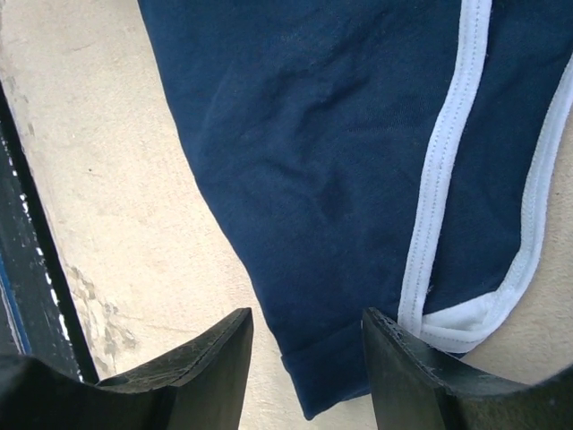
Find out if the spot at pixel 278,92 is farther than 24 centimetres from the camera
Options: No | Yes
No
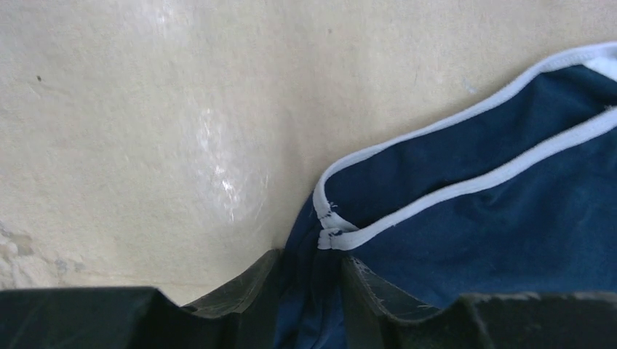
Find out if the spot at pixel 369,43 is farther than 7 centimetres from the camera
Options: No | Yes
Yes
